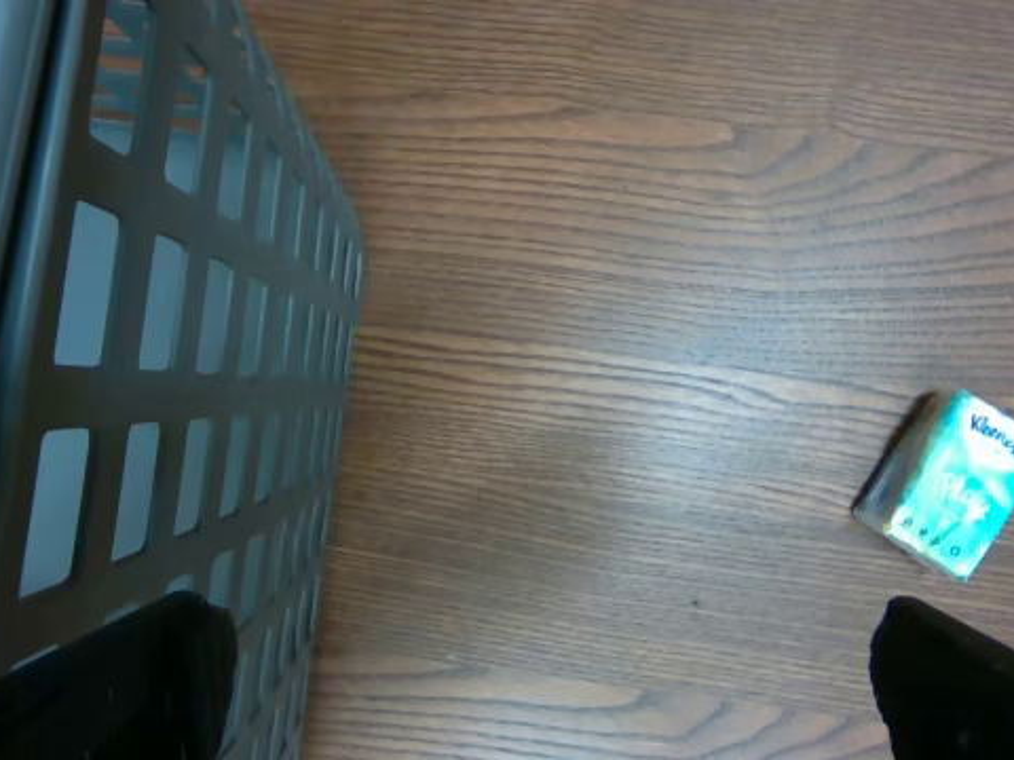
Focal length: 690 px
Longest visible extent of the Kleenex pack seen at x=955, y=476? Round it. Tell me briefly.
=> I'd guess 8 centimetres.
